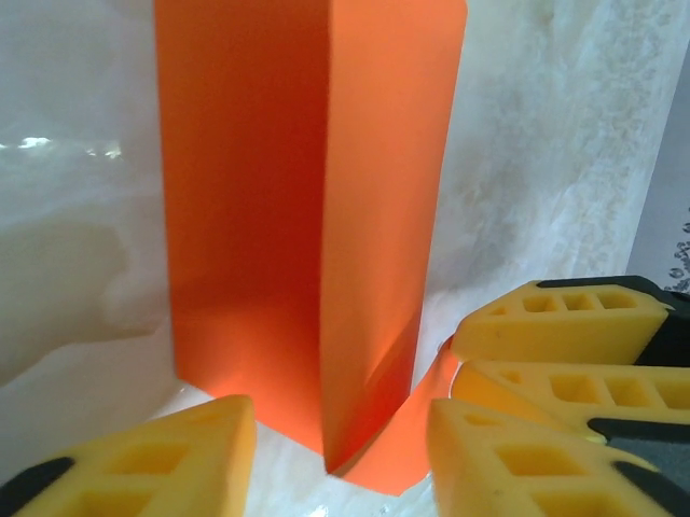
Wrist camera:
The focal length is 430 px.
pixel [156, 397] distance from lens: 9.4 centimetres
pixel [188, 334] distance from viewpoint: 9.3 centimetres
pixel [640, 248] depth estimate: 54.4 centimetres
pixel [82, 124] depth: 7.0 centimetres
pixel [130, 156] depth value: 7.7 centimetres
